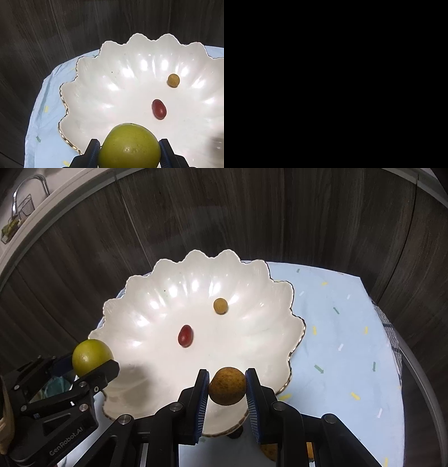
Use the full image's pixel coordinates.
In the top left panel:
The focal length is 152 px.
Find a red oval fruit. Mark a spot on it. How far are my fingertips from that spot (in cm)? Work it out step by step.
Where the fingertips would meet: at (128, 143), depth ≈ 13.1 cm
Red oval fruit: at (159, 109), depth ≈ 22.3 cm
Ahead = object depth − fingertip depth = 22.3 − 13.1 = 9.2 cm
Right of the fingertips ≈ 4.6 cm
Down from the fingertips ≈ -2.7 cm
Straight-line distance = √(ahead² + right² + down²) = √(9.2² + 4.6² + (-2.7)²) = 10.6 cm
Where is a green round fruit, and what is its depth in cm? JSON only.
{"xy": [129, 154], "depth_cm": 9.0}
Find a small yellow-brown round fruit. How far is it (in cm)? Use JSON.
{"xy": [173, 80], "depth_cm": 25.8}
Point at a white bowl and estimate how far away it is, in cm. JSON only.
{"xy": [217, 84], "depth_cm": 23.8}
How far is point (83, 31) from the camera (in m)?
0.367
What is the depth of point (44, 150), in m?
0.200
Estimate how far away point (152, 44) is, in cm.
27.5
